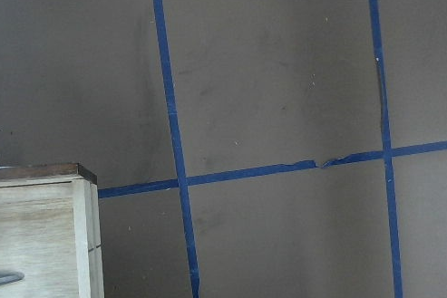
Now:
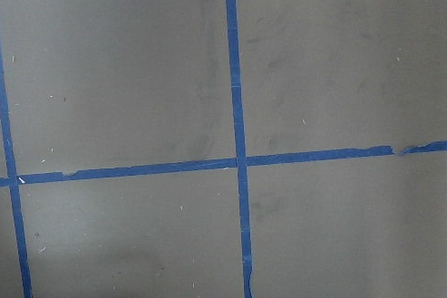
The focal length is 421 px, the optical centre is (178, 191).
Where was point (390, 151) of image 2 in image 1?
[313, 165]
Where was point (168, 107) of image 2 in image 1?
[111, 135]
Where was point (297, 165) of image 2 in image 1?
[233, 182]
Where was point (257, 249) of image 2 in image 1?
[203, 262]
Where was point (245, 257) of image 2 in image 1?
[192, 270]
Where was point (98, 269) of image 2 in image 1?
hidden
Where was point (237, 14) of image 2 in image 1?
[168, 49]
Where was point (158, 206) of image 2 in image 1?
[107, 228]
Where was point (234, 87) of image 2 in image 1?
[170, 114]
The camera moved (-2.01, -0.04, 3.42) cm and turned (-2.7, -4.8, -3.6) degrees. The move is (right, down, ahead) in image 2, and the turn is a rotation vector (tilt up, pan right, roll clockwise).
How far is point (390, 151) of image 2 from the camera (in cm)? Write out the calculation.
In image 1: (313, 165)
Lens distortion: small
Corrected for the turn = (313, 165) rotated by (2.7, 4.8, 3.6) degrees = (356, 154)
Shift in x = 356 - 390 = -34 px
Pixels from centre = 356 - 178 = 178 px
Depth = (focal length * move right - pixels from centre * move ahead) / shift = (421 * (-2.01) - 178 * 3.42) / (-34) = (-846.21 - 608.76) / (-34) = -1454.97 / (-34) = 42.8 cm
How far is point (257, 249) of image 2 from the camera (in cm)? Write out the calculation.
In image 1: (203, 262)
Lens distortion: small
Corrected for the turn = (203, 262) rotated by (2.7, 4.8, 3.6) degrees = (234, 245)
Shift in x = 234 - 257 = -23 px
Pixels from centre = 234 - 178 = 56 px
Depth = (focal length * move right - pixels from centre * move ahead) / shift = (421 * (-2.01) - 56 * 3.42) / (-23) = (-846.21 - 191.52) / (-23) = -1037.73 / (-23) = 45.1 cm
